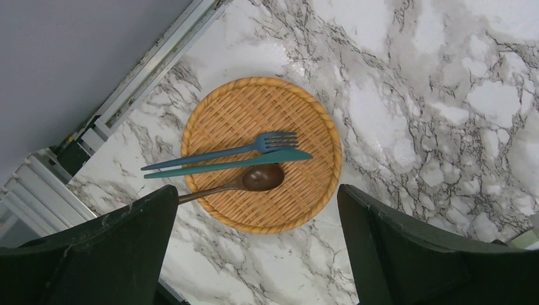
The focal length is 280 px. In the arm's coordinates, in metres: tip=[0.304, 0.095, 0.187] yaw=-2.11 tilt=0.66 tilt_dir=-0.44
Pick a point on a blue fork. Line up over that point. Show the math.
Blue fork: at (276, 141)
Spot straight below the gripper: (275, 142)
Gap right in the image ≈ 0.001 m
Gap up in the image ≈ 0.001 m
Image right, in the arm's axes = (cos(yaw), sin(yaw)) = (cos(-2.11), sin(-2.11)) = (-0.513, -0.858)
Image up, in the arm's axes = (-sin(yaw), cos(yaw)) = (0.858, -0.513)
Move = gap right · image right + gap up · image up = 0.001 · (-0.513, -0.858) + 0.001 · (0.858, -0.513) = (0.000, -0.001) m
New position = tip + move = (0.304, 0.095) + (0.000, -0.001) = (0.304, 0.094) m
Length of the move = √(0.000² + (-0.001)²) = 0.001 m
Lined up to begin with (within 0.02 m)? 0.001 < 0.02, so yes
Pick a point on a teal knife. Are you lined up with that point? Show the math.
Teal knife: at (290, 155)
Spot straight below the gripper: (275, 142)
Gap right in the image ≈ 0.017 m
Gap up in the image ≈ -0.014 m
Image right, in the arm's axes = (cos(yaw), sin(yaw)) = (cos(-2.11), sin(-2.11)) = (-0.513, -0.858)
Image up, in the arm's axes = (-sin(yaw), cos(yaw)) = (0.858, -0.513)
Move = gap right · image right + gap up · image up = 0.017 · (-0.513, -0.858) + (-0.014) · (0.858, -0.513) = (-0.021, -0.007) m
New position = tip + move = (0.304, 0.095) + (-0.021, -0.007) = (0.283, 0.088) m
Length of the move = √((-0.021)² + (-0.007)²) = 0.022 m
Lined up (within 0.02 m)? 0.022 ≥ 0.02, so no
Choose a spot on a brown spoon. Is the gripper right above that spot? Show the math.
Brown spoon: at (260, 178)
Spot straight below the gripper: (275, 142)
Gap right in the image ≈ -0.016 m
Gap up in the image ≈ -0.039 m
Image right, in the arm's axes = (cos(yaw), sin(yaw)) = (cos(-2.11), sin(-2.11)) = (-0.513, -0.858)
Image up, in the arm's axes = (-sin(yaw), cos(yaw)) = (0.858, -0.513)
Move = gap right · image right + gap up · image up = -0.016 · (-0.513, -0.858) + (-0.039) · (0.858, -0.513) = (-0.025, 0.034) m
New position = tip + move = (0.304, 0.095) + (-0.025, 0.034) = (0.279, 0.129) m
Length of the move = √((-0.025)² + 0.034²) = 0.042 m
Lined up (within 0.02 m)? 0.042 ≥ 0.02, so no
